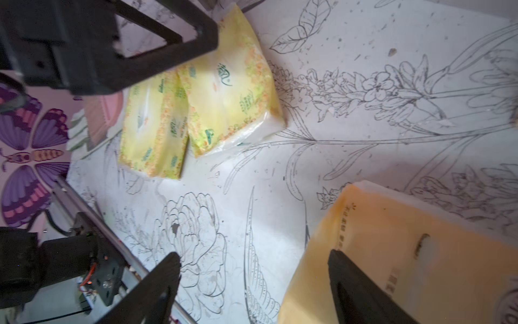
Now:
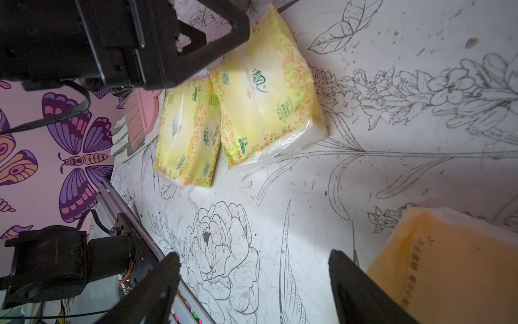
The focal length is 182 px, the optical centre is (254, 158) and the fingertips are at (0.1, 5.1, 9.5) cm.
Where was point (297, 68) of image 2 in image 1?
[258, 65]
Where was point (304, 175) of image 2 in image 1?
[265, 163]
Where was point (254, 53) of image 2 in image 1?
[219, 49]
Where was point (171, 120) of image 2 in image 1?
[137, 111]
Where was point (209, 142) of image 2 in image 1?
[177, 134]
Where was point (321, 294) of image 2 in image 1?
[280, 268]
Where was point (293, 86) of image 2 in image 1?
[253, 81]
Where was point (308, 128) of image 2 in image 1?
[266, 119]
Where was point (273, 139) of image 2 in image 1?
[236, 129]
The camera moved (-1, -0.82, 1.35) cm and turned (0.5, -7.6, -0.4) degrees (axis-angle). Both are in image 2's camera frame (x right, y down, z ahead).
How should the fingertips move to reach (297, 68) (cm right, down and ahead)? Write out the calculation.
Match in image 1: (258, 65)
Lens distortion: small
Without the rotation = (258, 65) rotated by (-0.5, 7.6, 0.4) degrees = (283, 66)
Disparity in x = 283 - 297 = -14 px
Pixels from centre = 283 - 254 = 29 px
Depth = (focal length · move right - pixels from centre · move ahead) / disparity = (182 · (-1) - 29 · 1.35) / (-14) = (-182 - 39.15) / (-14) = -221.15 / (-14) = 15.8 cm
Right of the camera ≈ 3.8 cm
Down from the camera ≈ -7.3 cm
Offset = (right, down, depth) - fingertips = (3.8, -7.3, 15.8) - (0.1, 5.1, 9.5) = (3.7, -12.4, 6.3) cm
Would closing now pinch that exact spot? no
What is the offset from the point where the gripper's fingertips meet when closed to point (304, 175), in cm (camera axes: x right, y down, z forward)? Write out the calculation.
Match in image 1: (265, 163)
Lens distortion: small
Without the rotation = (265, 163) rotated by (-0.5, 7.6, 0.4) degrees = (290, 165)
Disparity in x = 290 - 304 = -14 px
Pixels from centre = 290 - 254 = 36 px
Depth = (focal length · move right - pixels from centre · move ahead) / disparity = (182 · (-1) - 36 · 1.35) / (-14) = (-182 - 48.6) / (-14) = -230.6 / (-14) = 16.5 cm
Right of the camera = (x - centre x) · depth / focal length = (304 - 254) · 16.5 / 182 = 4.5 cm
Down from the camera = (y - centre y) · depth / focal length = (175 - 158) · 16.5 / 182 = 1.5 cm
Offset = (right, down, depth) - fingertips = (4.5, 1.5, 16.5) - (0.1, 5.1, 9.5) = (4.4, -3.6, 7.0) cm
Would closing now pinch that exact spot? no
